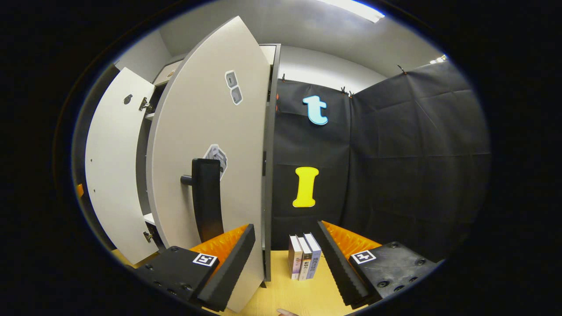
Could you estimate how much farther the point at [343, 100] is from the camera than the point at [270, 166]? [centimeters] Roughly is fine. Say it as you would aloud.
Seventy-five centimetres.
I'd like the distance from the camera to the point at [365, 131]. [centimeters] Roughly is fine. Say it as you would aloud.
Ninety-one centimetres.
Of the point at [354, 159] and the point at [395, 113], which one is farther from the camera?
The point at [354, 159].
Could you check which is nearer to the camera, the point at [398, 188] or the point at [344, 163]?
The point at [398, 188].
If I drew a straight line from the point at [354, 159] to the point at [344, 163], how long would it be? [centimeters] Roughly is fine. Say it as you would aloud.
Eight centimetres.
